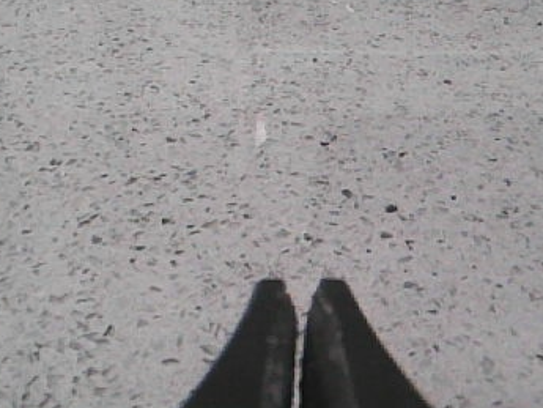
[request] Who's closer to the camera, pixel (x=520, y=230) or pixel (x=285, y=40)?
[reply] pixel (x=520, y=230)
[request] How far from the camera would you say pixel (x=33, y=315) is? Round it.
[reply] 18 cm
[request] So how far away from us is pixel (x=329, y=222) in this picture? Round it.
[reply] 20 cm
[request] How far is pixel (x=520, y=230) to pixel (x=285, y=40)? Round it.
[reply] 11 cm
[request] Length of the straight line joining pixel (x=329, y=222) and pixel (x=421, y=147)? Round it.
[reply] 4 cm
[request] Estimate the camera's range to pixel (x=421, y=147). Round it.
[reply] 22 cm
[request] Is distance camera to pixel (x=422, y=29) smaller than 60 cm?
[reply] yes
